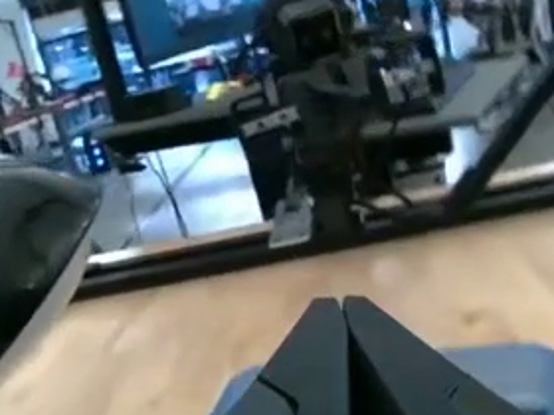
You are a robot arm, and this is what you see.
Query: please estimate depth for the spot at [226, 44]
Result: 143.0 cm
Query: How far is the spot at [244, 267] from me, looking through this camera?
Result: 79.3 cm
Query: Find the depth of the spot at [331, 396].
Result: 7.1 cm
